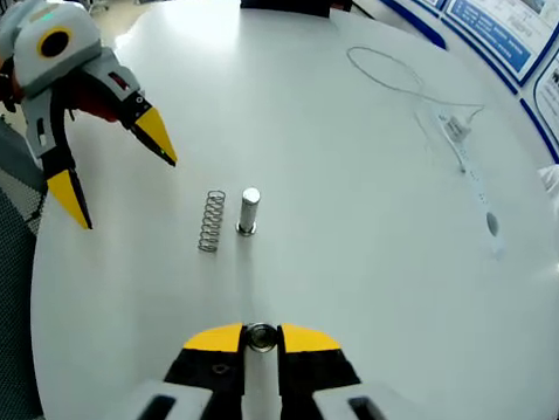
Query: camera distance: the point at x=296, y=214 less than the point at x=133, y=330? (Y/N)
Result: N.
Query: camera distance: the point at x=194, y=60 less than the point at x=296, y=253? (Y/N)
Result: N.
Query: camera distance: the point at x=354, y=158 less than the point at x=441, y=64? (Y/N)
Result: Y.
Query: Less than 40 cm from the camera: is that where the point at x=173, y=282 is? (Y/N)
Result: Y.
Query: Now find how far the point at x=354, y=158 is from the point at x=194, y=60.
Result: Approximately 27.4 cm.
Query: What is the true 3D distance from the point at x=133, y=330 to the point at x=441, y=64?
Result: Approximately 89.8 cm.
Query: Give an estimate of the distance between the point at x=173, y=282 and the point at x=296, y=253.
Result: Approximately 10.6 cm.
